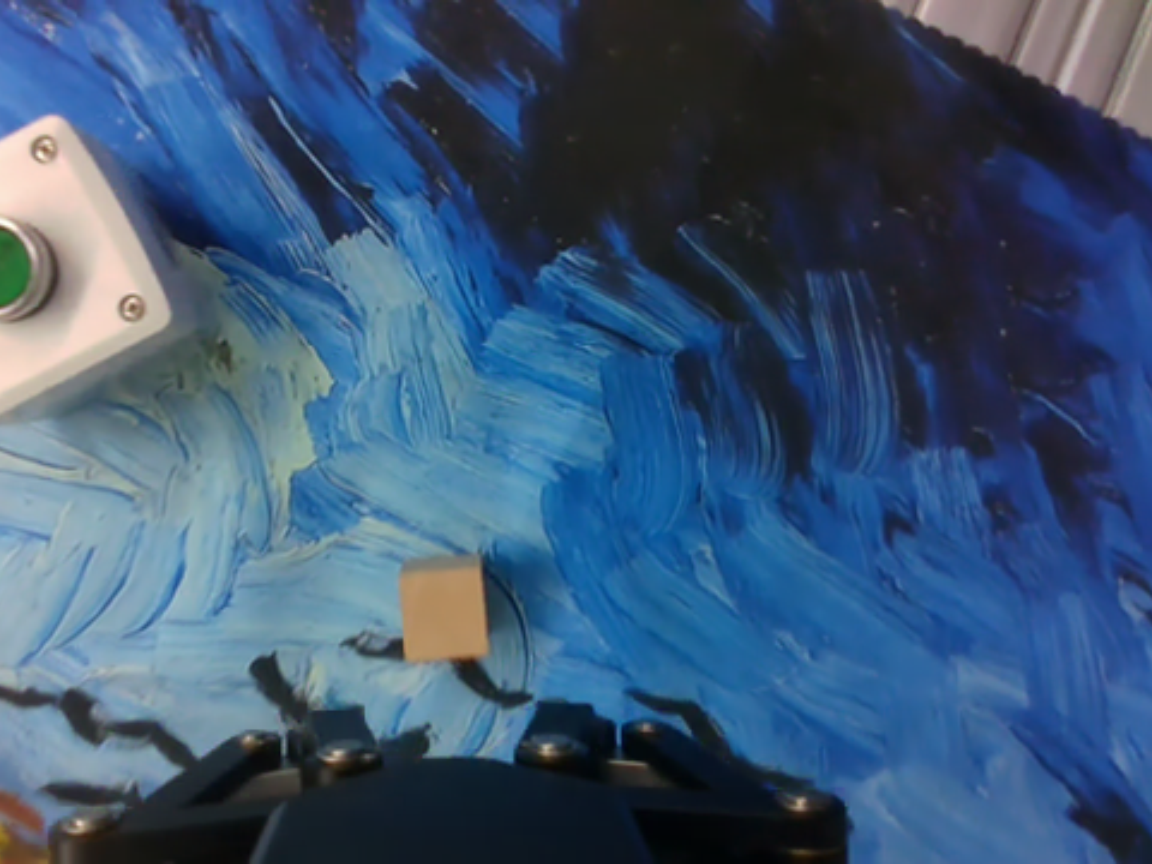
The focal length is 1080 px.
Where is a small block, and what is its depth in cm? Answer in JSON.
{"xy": [442, 586], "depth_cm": 36.2}
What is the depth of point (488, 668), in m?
0.39
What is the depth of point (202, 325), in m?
0.39
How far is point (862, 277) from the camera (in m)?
0.39
